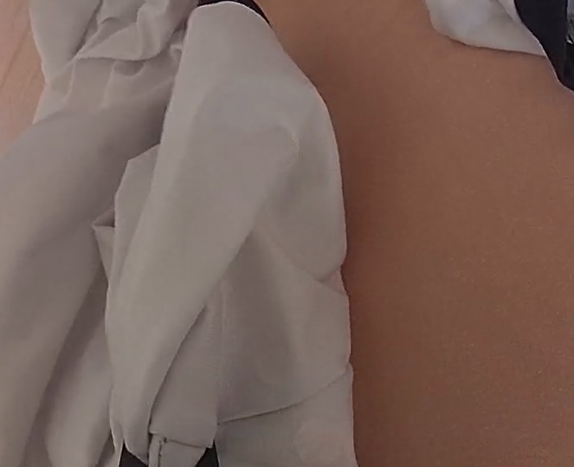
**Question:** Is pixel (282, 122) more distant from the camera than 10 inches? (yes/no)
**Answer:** no

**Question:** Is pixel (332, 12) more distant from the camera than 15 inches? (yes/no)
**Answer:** no

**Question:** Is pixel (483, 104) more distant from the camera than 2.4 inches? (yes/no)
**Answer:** yes

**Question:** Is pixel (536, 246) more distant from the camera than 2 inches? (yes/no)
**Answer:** yes

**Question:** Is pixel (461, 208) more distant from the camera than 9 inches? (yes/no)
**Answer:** no

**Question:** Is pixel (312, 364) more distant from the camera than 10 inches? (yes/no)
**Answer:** no

